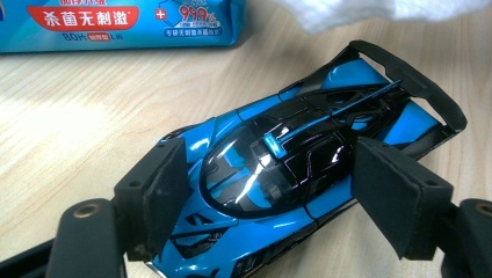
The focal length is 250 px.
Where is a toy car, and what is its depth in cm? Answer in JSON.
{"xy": [270, 152], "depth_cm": 9.9}
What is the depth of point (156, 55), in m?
0.177
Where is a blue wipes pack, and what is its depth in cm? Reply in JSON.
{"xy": [45, 26], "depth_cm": 15.3}
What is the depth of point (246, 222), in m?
0.094
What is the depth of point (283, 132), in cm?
10.2
